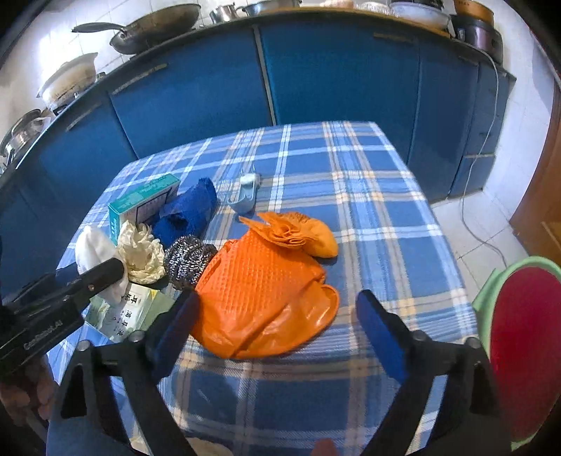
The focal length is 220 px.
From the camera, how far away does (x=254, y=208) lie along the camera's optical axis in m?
0.220

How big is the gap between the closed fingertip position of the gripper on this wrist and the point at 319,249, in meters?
0.041

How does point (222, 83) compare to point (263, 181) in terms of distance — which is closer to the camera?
point (263, 181)

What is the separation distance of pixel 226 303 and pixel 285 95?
0.501m

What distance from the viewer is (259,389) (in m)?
0.109

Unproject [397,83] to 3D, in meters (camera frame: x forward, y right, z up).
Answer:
(0.437, 0.342, 0.425)

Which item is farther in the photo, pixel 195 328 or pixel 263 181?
pixel 263 181

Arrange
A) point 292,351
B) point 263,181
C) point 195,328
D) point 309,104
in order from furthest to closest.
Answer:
point 309,104
point 263,181
point 292,351
point 195,328

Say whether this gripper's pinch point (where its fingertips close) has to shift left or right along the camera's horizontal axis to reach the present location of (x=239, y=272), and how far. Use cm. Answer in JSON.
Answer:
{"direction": "left", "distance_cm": 2.3}

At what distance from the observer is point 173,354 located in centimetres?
7.0

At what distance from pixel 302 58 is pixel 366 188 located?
1.302 feet

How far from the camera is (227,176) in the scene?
272 millimetres

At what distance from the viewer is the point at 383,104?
0.488 meters

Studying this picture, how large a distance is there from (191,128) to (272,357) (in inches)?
20.47

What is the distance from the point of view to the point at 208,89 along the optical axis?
1.301ft

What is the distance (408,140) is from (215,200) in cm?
68.9

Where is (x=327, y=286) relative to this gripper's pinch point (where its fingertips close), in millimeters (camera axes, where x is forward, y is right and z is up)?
(3, 31, 2)

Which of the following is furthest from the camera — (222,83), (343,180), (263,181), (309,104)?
(309,104)

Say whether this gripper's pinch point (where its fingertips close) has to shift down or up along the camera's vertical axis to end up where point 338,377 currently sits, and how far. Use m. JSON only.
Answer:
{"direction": "down", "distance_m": 0.052}

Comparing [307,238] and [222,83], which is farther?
[222,83]

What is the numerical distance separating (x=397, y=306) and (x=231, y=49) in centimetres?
53.1

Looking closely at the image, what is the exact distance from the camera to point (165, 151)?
0.403m

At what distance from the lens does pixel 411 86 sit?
1.451 feet

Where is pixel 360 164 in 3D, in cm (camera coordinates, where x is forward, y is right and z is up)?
(24.1, 10.2, 8.3)

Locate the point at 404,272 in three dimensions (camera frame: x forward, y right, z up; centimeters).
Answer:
(14.2, 9.7, -3.1)

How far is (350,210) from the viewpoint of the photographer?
19.5 centimetres

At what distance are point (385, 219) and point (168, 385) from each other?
22.8cm
